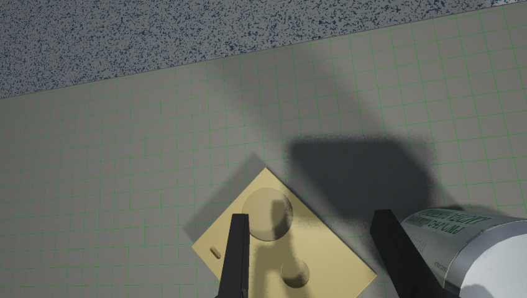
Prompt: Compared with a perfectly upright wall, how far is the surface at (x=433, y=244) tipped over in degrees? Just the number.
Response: 0

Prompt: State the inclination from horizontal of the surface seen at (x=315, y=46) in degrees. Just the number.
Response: 0

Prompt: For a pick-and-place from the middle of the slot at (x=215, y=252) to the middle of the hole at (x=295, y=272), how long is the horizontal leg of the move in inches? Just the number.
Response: 3

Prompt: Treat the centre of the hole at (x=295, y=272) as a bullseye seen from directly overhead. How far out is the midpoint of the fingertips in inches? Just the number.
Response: 2

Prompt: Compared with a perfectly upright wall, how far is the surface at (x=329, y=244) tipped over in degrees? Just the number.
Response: 90

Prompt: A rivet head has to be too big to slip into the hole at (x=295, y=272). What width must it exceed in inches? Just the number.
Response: 1

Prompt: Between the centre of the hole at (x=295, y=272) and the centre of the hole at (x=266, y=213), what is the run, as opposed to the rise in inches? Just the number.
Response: 2

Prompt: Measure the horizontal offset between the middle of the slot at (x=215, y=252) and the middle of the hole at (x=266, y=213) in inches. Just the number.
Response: 2

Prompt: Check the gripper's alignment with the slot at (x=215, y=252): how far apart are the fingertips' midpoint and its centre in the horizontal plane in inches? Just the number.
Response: 4

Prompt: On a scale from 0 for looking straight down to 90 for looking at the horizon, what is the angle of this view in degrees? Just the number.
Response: 16

